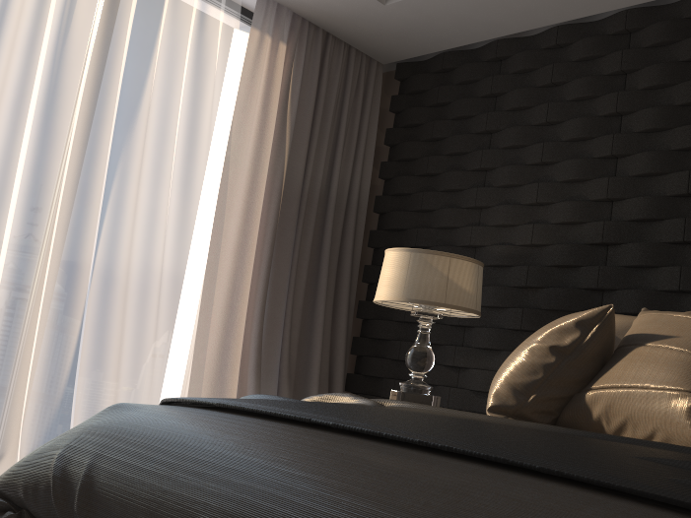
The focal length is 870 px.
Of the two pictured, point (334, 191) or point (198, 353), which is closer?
point (198, 353)

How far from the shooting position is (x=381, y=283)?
3.66 metres

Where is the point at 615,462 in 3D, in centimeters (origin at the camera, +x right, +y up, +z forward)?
(45, -34, 141)

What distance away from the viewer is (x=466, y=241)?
14.1ft

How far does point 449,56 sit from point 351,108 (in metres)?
0.64

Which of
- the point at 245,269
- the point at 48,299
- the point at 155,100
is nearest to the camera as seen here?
the point at 48,299

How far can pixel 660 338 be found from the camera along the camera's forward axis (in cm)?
228

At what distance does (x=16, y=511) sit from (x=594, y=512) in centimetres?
148

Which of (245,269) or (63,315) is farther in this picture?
(245,269)

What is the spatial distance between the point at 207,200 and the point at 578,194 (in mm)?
1760

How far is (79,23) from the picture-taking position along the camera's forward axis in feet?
12.3

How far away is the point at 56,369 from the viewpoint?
3.77m

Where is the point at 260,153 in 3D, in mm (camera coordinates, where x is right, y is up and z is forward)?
(-416, 533, 4449)

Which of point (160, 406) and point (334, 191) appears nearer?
point (160, 406)

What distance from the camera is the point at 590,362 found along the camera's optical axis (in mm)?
2389

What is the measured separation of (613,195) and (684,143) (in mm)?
388

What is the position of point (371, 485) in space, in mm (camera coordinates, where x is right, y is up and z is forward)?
(42, -354, 1390)

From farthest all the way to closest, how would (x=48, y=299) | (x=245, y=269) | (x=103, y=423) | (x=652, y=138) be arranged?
(x=245, y=269), (x=48, y=299), (x=652, y=138), (x=103, y=423)

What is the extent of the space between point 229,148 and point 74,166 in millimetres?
762

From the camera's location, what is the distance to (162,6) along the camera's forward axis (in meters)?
4.03

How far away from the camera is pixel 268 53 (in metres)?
4.53

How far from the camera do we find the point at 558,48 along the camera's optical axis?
4107mm

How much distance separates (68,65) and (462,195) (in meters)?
1.90
